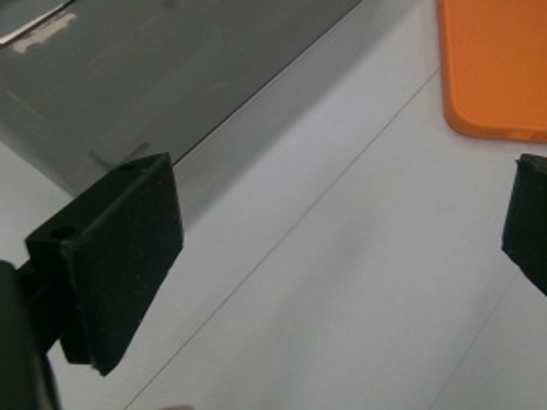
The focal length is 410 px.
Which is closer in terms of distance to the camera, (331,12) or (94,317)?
(94,317)

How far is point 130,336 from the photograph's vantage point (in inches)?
3.23

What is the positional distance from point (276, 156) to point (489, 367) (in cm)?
13.3

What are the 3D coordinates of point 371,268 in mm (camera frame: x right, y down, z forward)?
(44, 28, 180)

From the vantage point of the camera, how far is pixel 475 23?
229 mm

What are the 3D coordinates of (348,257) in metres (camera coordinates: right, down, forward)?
(0.034, 0.023, 0.182)

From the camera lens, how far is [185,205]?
196mm

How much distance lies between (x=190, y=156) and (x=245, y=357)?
9.8 centimetres

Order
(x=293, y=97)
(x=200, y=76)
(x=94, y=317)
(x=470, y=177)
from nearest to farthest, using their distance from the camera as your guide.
(x=94, y=317) → (x=200, y=76) → (x=470, y=177) → (x=293, y=97)

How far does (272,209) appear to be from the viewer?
193mm

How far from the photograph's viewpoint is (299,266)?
0.182 metres

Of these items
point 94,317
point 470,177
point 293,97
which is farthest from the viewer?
point 293,97

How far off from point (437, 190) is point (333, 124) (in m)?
0.062

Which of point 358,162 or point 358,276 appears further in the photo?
point 358,162

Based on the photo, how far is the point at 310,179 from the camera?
198mm

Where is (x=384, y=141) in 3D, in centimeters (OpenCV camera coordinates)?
(5.7, -3.2, 20.5)

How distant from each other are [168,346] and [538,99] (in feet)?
0.724

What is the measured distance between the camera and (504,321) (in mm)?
168

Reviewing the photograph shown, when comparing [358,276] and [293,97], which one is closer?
[358,276]

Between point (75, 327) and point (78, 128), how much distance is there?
89mm

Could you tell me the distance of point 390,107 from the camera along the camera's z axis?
21.3 centimetres

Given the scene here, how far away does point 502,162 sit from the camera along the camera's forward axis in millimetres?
198

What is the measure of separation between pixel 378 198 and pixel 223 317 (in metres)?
0.089
